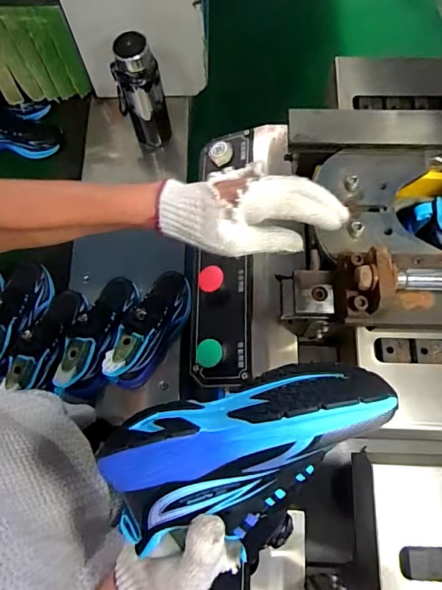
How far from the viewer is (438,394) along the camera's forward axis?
491 millimetres

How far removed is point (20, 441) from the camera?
457mm

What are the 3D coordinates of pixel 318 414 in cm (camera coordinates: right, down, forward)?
(6.6, 8.1, 29.6)

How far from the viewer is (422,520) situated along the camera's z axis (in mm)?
433

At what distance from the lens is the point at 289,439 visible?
303mm

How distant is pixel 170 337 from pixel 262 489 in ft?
1.674

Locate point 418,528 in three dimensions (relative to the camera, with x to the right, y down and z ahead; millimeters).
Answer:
(195, 230, 431)

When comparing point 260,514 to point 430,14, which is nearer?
point 260,514

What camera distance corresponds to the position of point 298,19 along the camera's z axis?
246.5cm

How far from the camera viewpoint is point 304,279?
513 mm

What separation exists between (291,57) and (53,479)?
2751 millimetres

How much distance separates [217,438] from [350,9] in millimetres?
2669

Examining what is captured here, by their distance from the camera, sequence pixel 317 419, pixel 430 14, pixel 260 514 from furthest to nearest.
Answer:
1. pixel 430 14
2. pixel 260 514
3. pixel 317 419

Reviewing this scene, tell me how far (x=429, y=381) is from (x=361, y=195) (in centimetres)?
24.1

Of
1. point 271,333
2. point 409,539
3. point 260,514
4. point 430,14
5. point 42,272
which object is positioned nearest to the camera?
point 260,514

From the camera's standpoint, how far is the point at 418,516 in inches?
17.10

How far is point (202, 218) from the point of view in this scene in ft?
1.367

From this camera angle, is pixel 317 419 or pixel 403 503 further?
pixel 403 503

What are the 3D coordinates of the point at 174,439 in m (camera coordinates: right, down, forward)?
(-0.034, 0.105, 0.318)

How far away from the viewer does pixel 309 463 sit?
0.326 meters

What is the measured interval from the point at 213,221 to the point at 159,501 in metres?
0.243

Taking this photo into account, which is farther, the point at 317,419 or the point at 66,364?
the point at 66,364

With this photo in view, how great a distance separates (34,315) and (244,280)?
438mm
